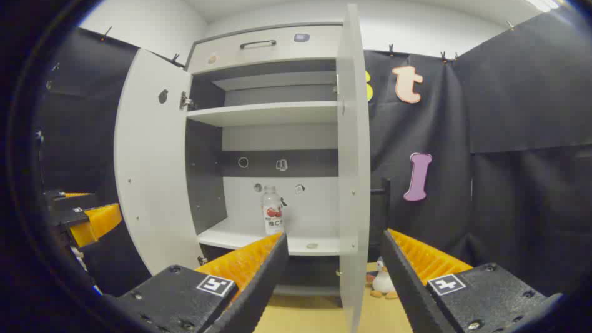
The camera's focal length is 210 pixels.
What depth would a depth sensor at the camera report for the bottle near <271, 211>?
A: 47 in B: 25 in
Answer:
B
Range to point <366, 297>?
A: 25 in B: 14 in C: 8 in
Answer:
A
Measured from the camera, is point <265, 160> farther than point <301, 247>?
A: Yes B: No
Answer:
A
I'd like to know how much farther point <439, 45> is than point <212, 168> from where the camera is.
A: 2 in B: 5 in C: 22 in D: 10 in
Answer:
B
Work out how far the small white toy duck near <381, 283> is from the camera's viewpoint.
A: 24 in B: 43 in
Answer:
A
